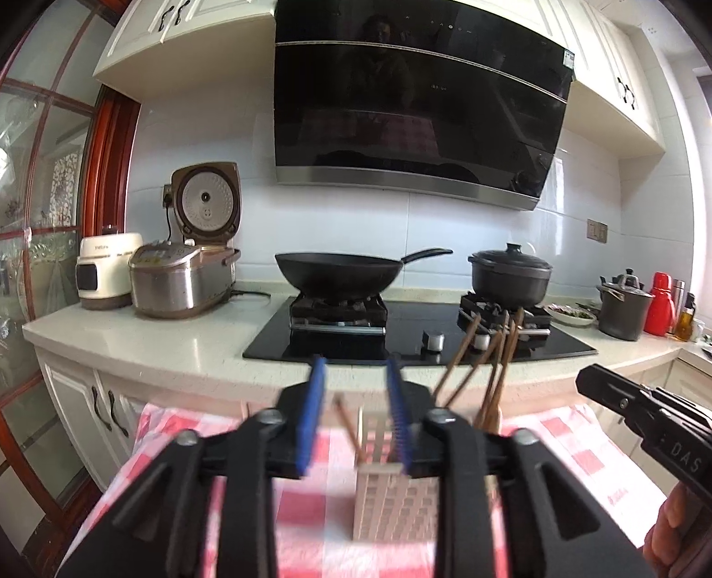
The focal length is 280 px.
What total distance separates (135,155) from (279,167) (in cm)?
73.2

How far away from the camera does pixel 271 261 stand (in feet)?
3.08

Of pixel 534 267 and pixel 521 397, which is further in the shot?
pixel 534 267

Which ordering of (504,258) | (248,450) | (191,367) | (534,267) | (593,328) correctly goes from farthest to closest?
1. (593,328)
2. (504,258)
3. (534,267)
4. (191,367)
5. (248,450)

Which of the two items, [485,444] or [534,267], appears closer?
[485,444]

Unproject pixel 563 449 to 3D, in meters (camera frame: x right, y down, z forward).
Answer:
(0.352, 0.269, 0.322)

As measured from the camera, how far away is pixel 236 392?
14.89 inches

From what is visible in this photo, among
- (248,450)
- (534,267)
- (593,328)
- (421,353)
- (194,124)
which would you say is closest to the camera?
(248,450)

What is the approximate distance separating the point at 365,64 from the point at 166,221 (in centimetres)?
88.1

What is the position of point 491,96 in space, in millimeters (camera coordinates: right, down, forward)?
(388, -558, 604)

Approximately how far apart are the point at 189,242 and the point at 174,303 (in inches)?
6.10

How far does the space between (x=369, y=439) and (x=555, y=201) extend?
1.19 m

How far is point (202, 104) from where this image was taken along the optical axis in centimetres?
79.6

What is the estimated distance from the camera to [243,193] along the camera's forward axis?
88.5 cm

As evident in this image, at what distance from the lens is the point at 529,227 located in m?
0.95

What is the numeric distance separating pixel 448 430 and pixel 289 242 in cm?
91.3

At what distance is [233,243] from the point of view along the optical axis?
0.92 metres

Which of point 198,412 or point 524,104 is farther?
point 524,104

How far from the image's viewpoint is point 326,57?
553 millimetres

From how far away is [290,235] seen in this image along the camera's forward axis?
3.028 feet

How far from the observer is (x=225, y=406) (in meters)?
0.40

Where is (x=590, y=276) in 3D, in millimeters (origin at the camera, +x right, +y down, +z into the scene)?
(1128, -70, 1006)

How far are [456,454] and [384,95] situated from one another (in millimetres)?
807
